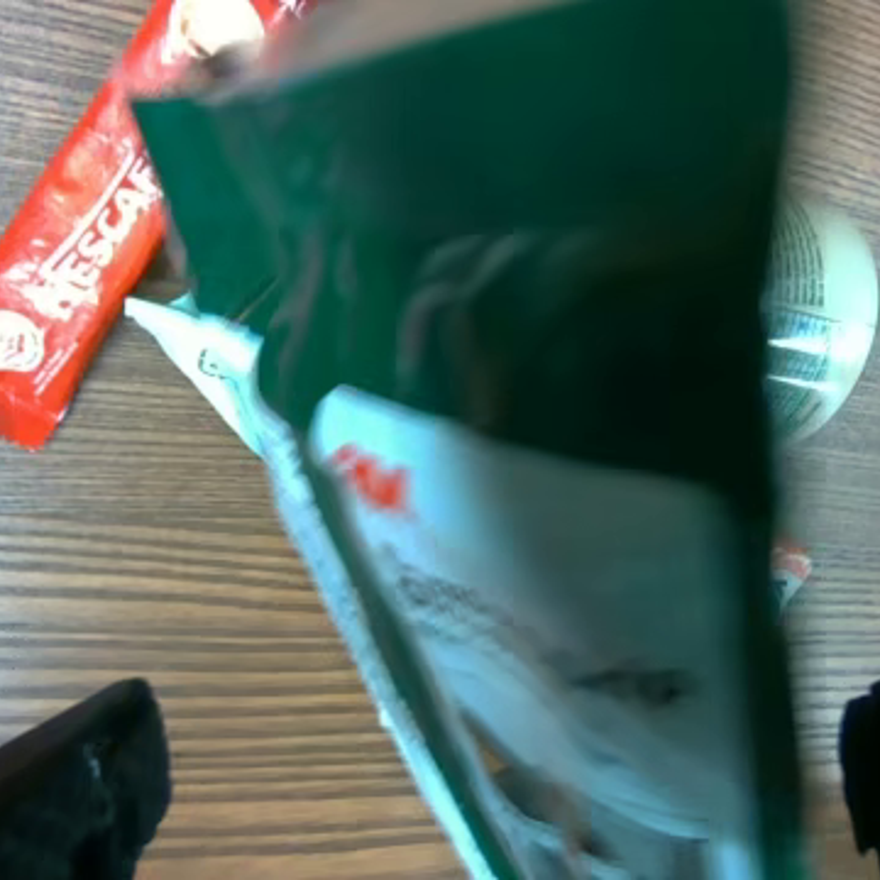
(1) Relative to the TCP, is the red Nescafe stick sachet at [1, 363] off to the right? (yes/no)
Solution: no
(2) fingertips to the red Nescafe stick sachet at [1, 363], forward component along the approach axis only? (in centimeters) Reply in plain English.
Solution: In the pointing direction, the distance still to close between the jaws and the red Nescafe stick sachet at [1, 363] is 10 cm.
